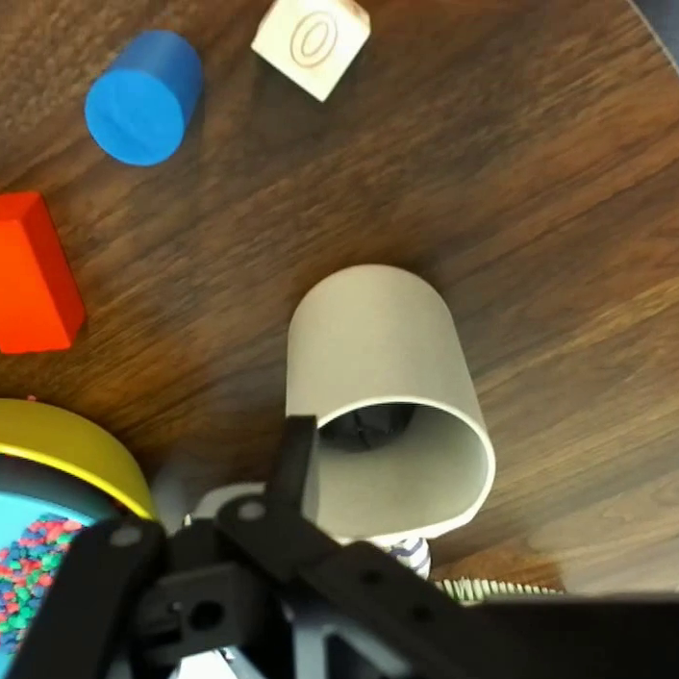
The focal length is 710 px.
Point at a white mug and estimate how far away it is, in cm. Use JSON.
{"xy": [374, 337], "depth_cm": 27.3}
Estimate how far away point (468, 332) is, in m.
0.352
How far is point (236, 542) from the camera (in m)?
0.108
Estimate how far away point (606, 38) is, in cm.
27.5
